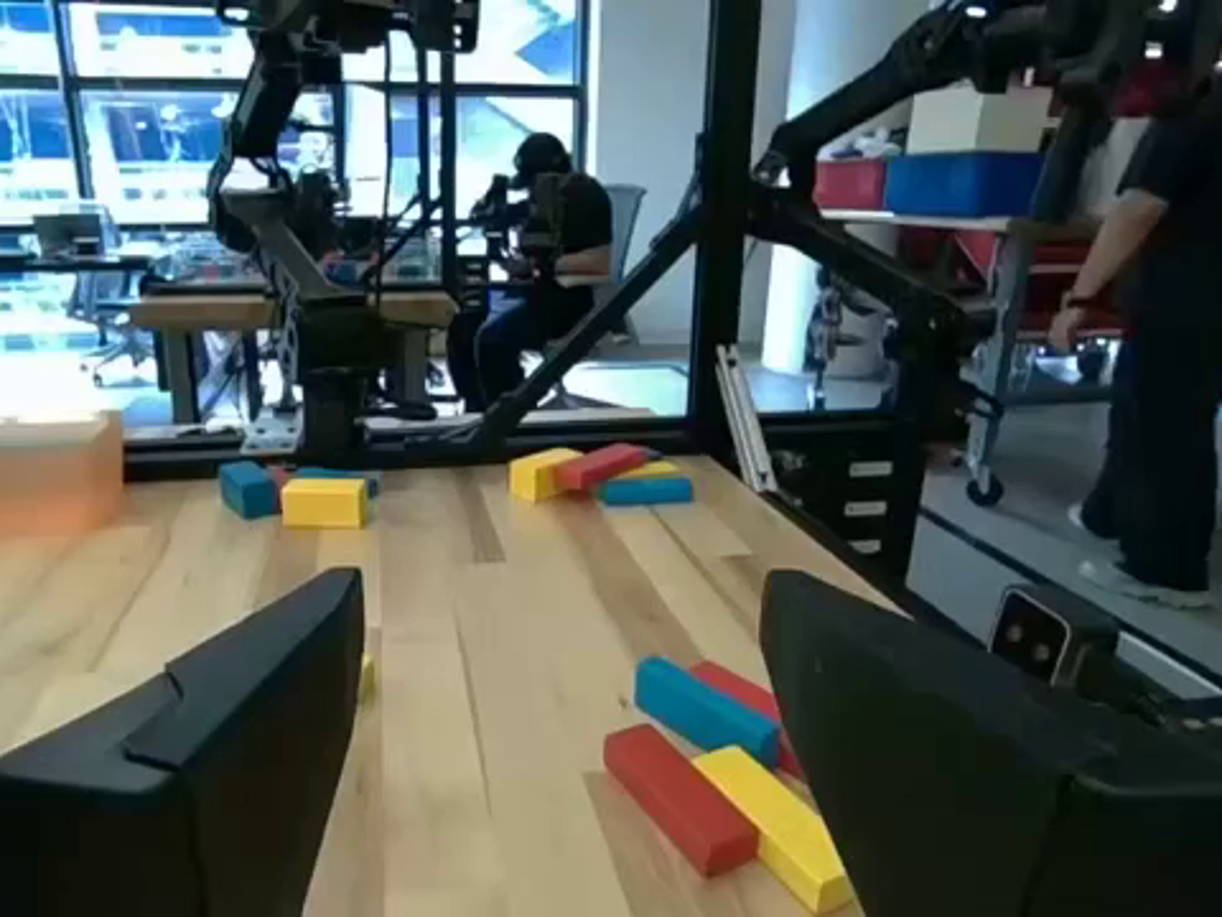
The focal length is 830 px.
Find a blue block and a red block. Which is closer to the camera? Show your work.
Blue block: pixel (703, 714), depth ≈ 37.5 cm
Red block: pixel (681, 801), depth ≈ 32.5 cm
Comparison: 32.5 < 37.5
Answer: red block
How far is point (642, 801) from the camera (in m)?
0.340
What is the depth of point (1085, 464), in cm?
302.1
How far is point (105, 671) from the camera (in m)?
0.441
